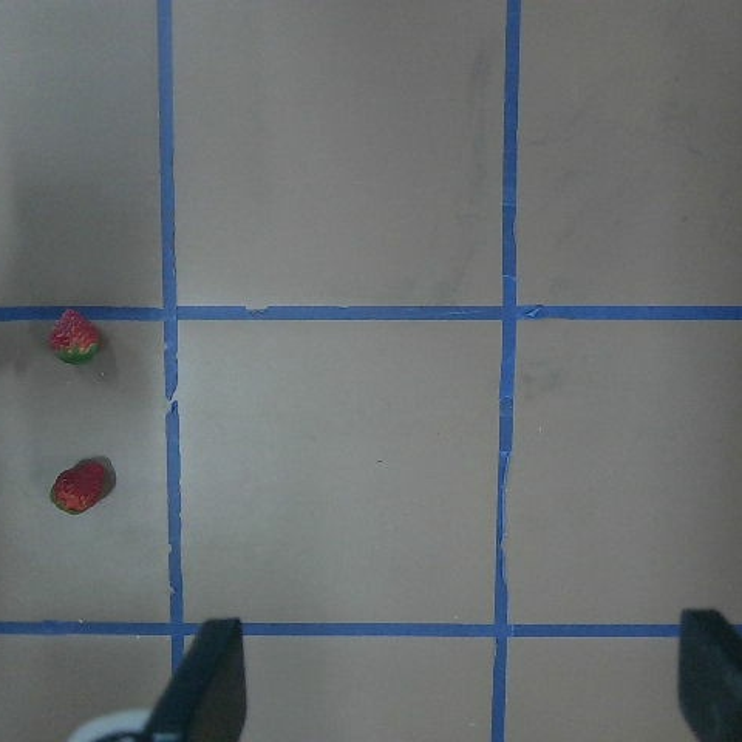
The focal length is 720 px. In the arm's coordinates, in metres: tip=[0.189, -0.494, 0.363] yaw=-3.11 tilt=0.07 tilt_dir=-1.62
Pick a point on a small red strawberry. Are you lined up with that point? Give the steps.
Small red strawberry: at (76, 336)
Spot straight below the gripper: (422, 435)
Error right in the image ≈ -0.237 m
Error up in the image ≈ 0.079 m
Image right, in the arm's axes = (cos(yaw), sin(yaw)) = (cos(-3.11), sin(-3.11)) = (-1.000, -0.032)
Image up, in the arm's axes = (-sin(yaw), cos(yaw)) = (0.032, -1.000)
Move = error right × image right + error up × image up = -0.237 × (-1.000, -0.032) + 0.079 × (0.032, -1.000) = (0.240, -0.071) m
New position = tip + move = (0.189, -0.494) + (0.240, -0.071) = (0.429, -0.565) m
Distance to move = √(0.240² + (-0.071)²) = 0.250 m
Lined up (within 0.02 m)? 0.250 ≥ 0.02, so no
